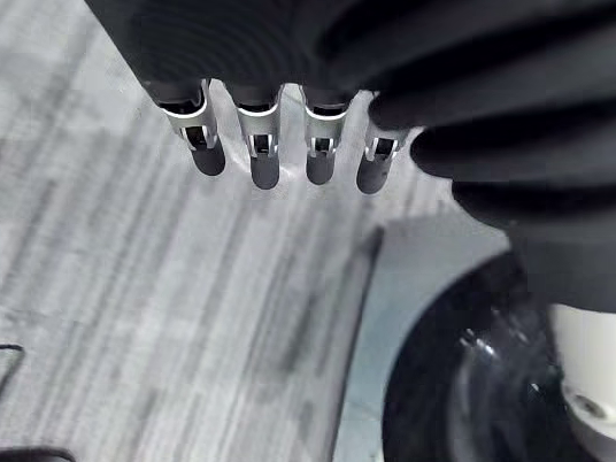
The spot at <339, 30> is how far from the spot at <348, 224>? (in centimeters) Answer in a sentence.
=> The Euclidean distance from the spot at <348, 224> to the spot at <339, 30> measures 66.3 centimetres.
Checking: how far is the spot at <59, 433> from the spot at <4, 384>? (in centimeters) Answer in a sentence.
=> Measured in 3D, the distance from the spot at <59, 433> to the spot at <4, 384> is 9.7 centimetres.
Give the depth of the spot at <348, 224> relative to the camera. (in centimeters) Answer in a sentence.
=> Seen from the camera, the spot at <348, 224> lies at a depth of 72.4 centimetres.
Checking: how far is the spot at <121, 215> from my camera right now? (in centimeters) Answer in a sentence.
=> From where the picture was taken, the spot at <121, 215> is about 53.8 centimetres away.
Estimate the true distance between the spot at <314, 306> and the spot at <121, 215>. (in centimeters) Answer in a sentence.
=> The real-world distance between the spot at <314, 306> and the spot at <121, 215> is approximately 36.3 centimetres.
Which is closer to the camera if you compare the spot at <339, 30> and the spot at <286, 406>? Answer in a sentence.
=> Comparing how far the spot at <339, 30> and the spot at <286, 406> are from the camera, the nearer is the spot at <339, 30>.
